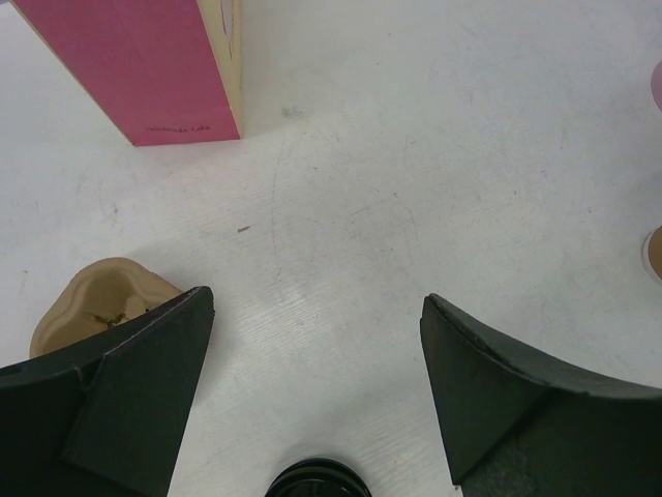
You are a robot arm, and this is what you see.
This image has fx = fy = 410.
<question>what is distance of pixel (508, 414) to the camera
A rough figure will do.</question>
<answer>3 in</answer>
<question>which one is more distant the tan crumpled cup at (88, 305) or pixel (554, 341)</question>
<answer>Pixel (554, 341)</answer>
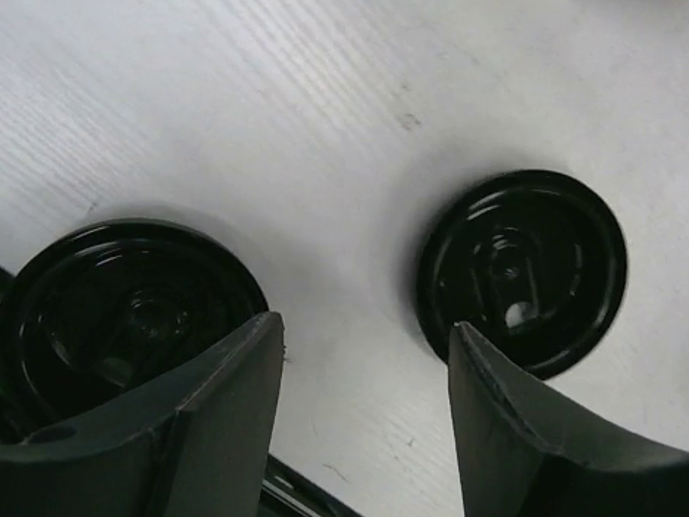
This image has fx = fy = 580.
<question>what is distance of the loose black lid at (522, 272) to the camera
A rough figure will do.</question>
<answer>9 in</answer>
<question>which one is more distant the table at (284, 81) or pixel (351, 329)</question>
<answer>Pixel (351, 329)</answer>
